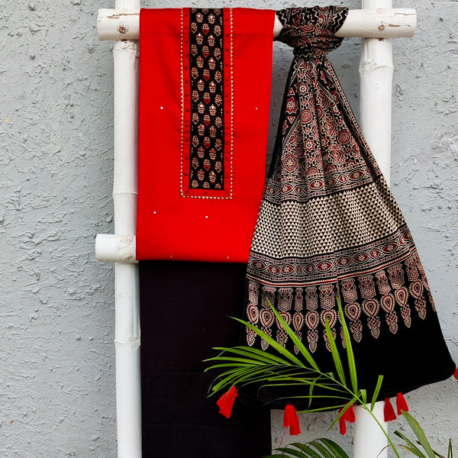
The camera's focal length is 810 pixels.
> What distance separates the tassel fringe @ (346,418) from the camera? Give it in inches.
67.4 inches
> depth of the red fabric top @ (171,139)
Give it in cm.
180.3 centimeters
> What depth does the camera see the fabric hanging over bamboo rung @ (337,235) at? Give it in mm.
1785 millimeters
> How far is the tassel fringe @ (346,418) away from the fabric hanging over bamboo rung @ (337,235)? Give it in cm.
39.2 centimeters
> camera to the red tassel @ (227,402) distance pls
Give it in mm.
1707 millimeters
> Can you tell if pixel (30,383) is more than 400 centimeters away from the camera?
No
